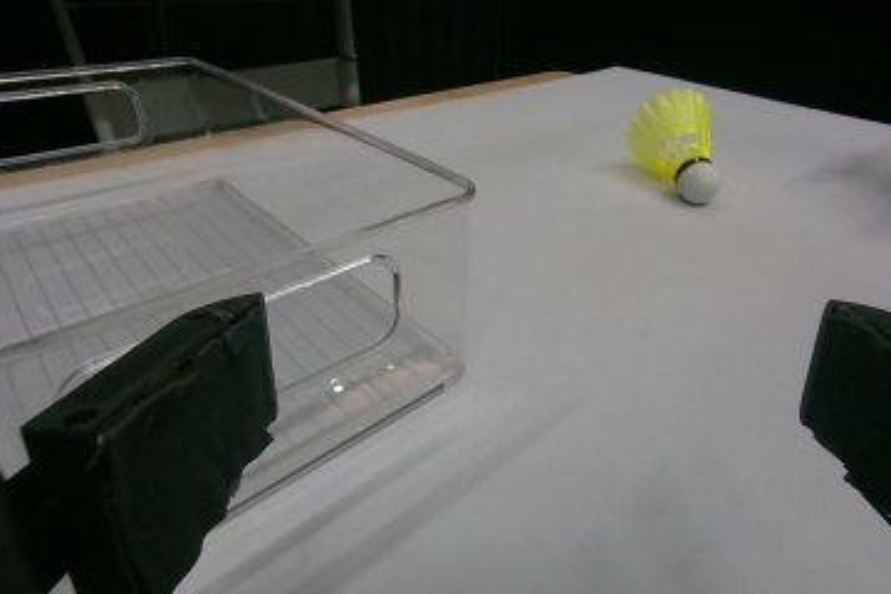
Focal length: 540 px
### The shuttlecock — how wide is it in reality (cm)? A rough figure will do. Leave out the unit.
5

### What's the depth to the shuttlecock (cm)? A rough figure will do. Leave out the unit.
37

